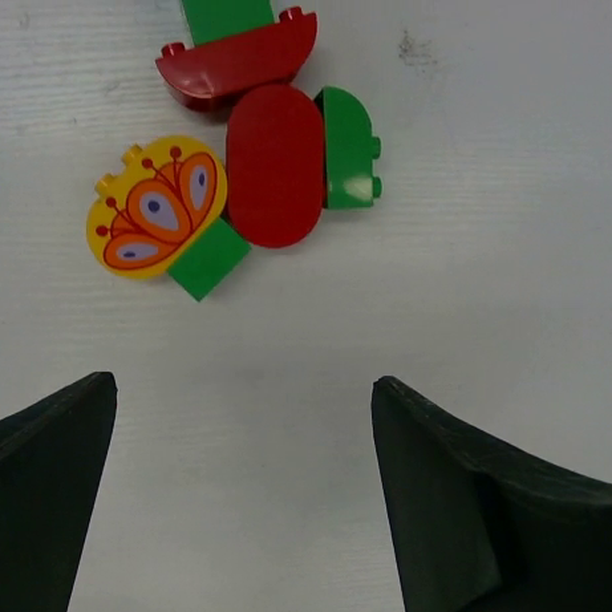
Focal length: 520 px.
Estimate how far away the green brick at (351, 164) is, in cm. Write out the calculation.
Real size ≈ 4.5 cm
Edge pixels: (344, 90), (356, 208)
Size in pixels = √((356 − 344)² + (208 − 90)²) = 119 px
Depth = focal length × real size / size in pixels = 520 × 4.5 / 119 = 19.7 cm
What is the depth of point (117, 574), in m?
0.275
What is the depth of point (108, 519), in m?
0.266
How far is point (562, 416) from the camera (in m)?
0.276
